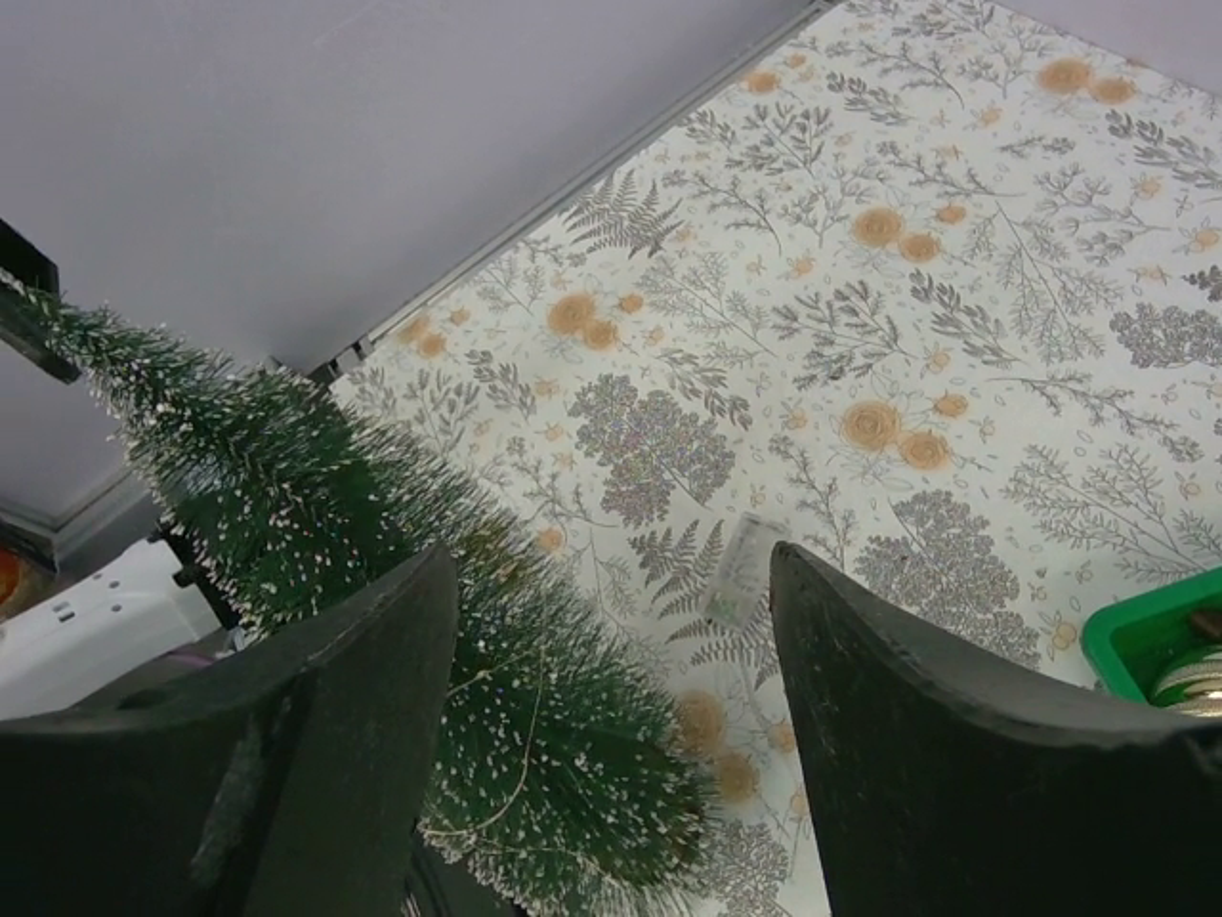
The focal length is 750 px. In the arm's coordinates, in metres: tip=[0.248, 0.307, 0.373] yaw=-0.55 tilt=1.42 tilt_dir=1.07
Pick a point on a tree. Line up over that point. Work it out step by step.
Tree: at (340, 505)
Going straight down, the gripper lands at: (809, 791)
Error right in the picture ≈ -0.107 m
Error up in the picture ≈ 0.054 m
Picture right, in the arm's axes = (cos(yaw), sin(yaw)) = (cos(-0.55), sin(-0.55)) = (0.853, -0.523)
Picture up, in the arm's axes = (-sin(yaw), cos(yaw)) = (0.523, 0.853)
Move = error right × picture right + error up × picture up = -0.107 × (0.853, -0.523) + 0.054 × (0.523, 0.853) = (-0.063, 0.102) m
Goal = tip + move = (0.248, 0.307) + (-0.063, 0.102) = (0.185, 0.409) m
Distance to move = √((-0.063)² + 0.102²) = 0.120 m
Already lined up (within 0.02 m)? 0.120 ≥ 0.02, so no
